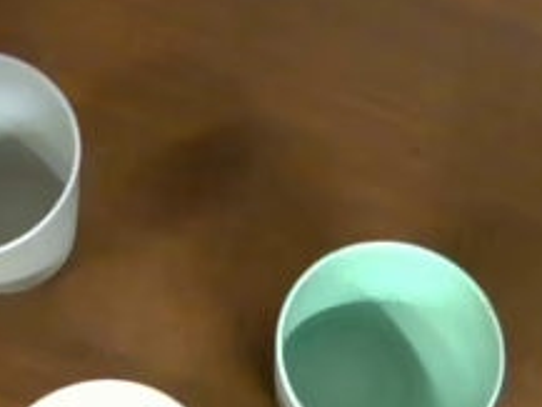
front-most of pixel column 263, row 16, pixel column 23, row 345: Pixel column 23, row 345
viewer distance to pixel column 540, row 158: 40 cm
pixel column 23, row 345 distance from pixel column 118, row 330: 4 cm
